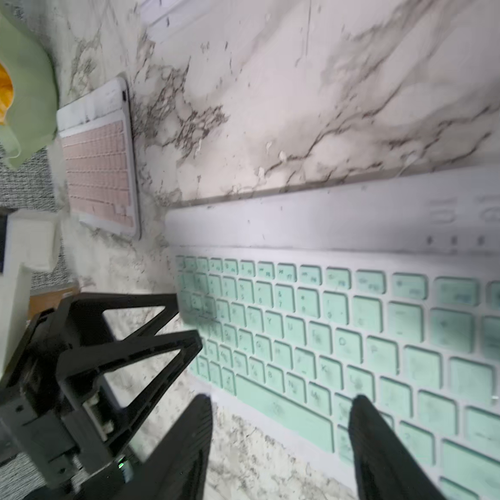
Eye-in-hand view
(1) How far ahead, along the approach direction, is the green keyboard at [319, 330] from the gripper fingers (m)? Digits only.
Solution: 0.063
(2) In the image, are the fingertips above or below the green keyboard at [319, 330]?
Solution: below
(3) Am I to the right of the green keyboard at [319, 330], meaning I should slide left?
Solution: no
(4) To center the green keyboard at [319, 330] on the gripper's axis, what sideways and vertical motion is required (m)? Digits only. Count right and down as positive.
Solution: (0.020, 0.021)
